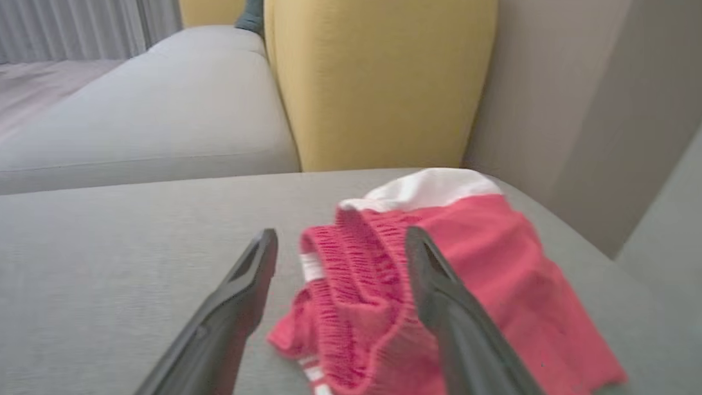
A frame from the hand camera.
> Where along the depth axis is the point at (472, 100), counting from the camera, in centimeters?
I'd say 56.3 cm.
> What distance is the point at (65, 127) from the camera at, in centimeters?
I'd estimate 56.0 cm.
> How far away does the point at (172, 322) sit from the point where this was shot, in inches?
About 8.2 in.
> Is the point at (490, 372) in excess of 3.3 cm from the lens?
Yes
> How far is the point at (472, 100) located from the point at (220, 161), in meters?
I get 0.457 m.
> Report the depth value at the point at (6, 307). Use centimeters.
The camera is 20.5 cm from the point at (6, 307).
